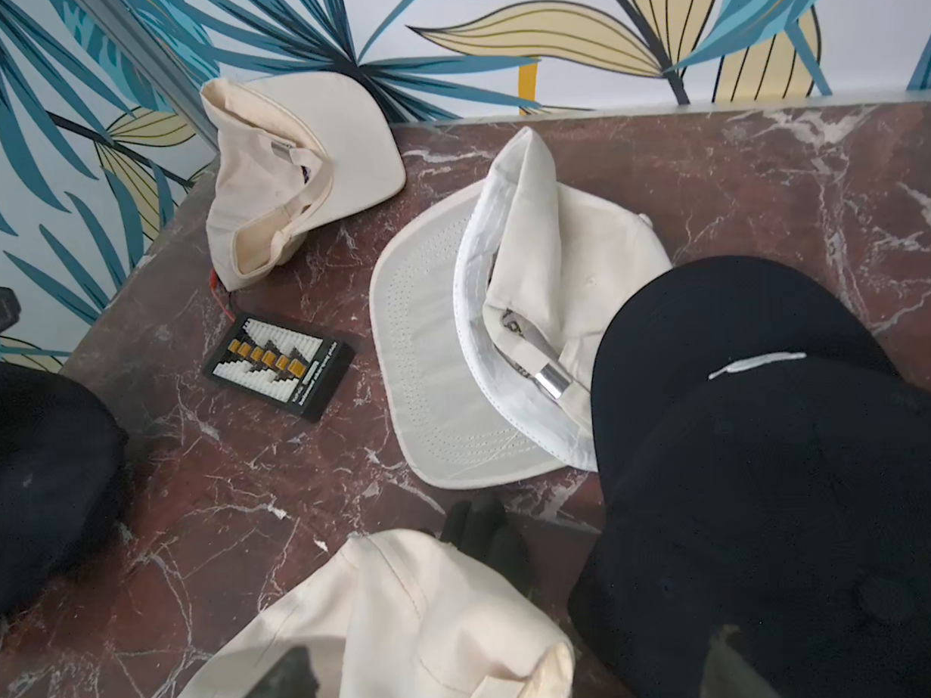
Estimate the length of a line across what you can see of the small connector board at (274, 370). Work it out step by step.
Real size ~ 6.7 cm
Opposite edges: (263, 397), (295, 324)
Apparent size = sqrt((295 - 263)**2 + (397 - 324)**2) = 80 px
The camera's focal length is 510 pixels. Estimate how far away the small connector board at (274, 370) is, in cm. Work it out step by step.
Depth = focal length * real size / apparent size = 510 * 6.7 / 80 = 42.7 cm
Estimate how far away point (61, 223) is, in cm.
63.4
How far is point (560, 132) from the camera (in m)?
0.48
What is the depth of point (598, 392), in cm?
32.0
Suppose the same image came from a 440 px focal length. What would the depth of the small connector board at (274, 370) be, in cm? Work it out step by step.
Depth = focal length * real size / apparent size = 440 * 6.7 / 80 = 36.9 cm
